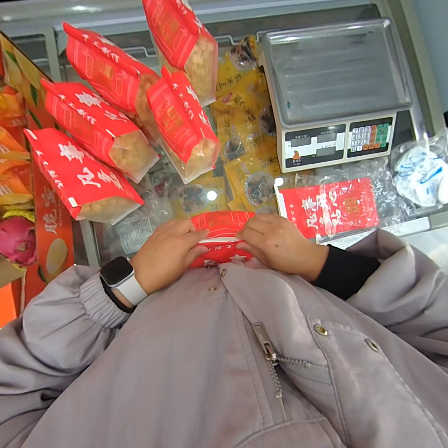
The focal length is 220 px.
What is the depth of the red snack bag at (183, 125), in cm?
47.8
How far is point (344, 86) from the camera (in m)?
0.522
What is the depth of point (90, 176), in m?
0.403
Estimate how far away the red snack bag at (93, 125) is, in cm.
45.8
